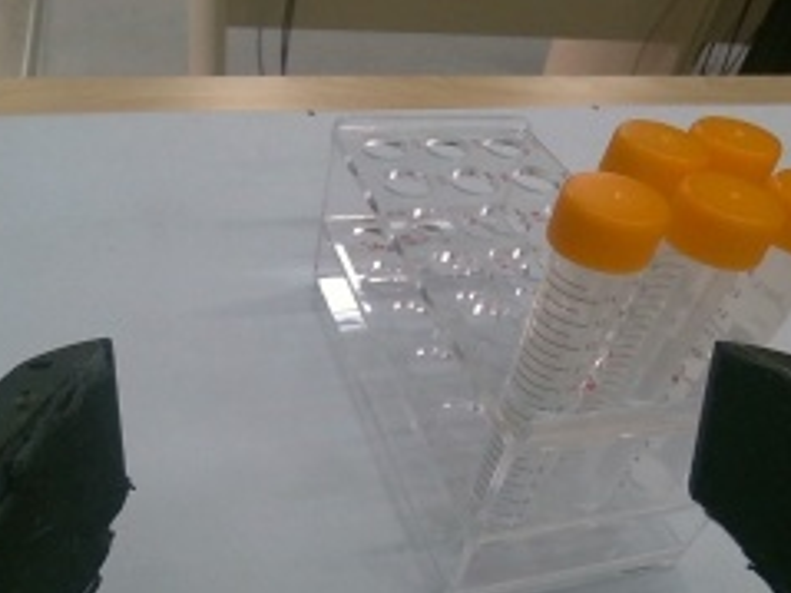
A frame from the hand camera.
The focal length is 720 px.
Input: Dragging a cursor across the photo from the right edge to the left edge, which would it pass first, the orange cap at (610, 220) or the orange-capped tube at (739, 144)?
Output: the orange-capped tube
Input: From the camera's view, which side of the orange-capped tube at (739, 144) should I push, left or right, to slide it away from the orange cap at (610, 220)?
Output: left
